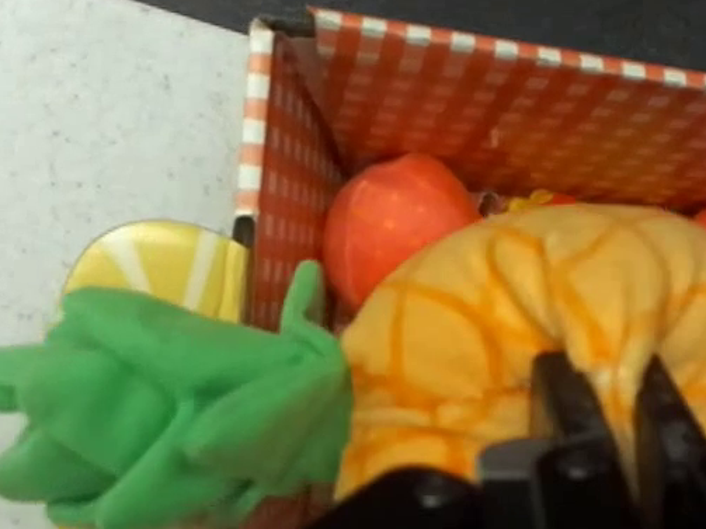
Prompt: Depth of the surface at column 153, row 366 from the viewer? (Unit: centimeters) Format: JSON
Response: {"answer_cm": 19.3}

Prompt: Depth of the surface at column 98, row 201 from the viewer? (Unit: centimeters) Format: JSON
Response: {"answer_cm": 33.2}

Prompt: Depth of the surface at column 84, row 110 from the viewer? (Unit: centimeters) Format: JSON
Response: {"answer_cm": 33.2}

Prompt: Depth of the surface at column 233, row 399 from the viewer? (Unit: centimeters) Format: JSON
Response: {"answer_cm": 18.5}

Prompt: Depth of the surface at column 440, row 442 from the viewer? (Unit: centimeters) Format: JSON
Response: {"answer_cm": 16.5}

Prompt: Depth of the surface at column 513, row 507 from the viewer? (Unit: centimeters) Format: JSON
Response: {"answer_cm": 12.6}

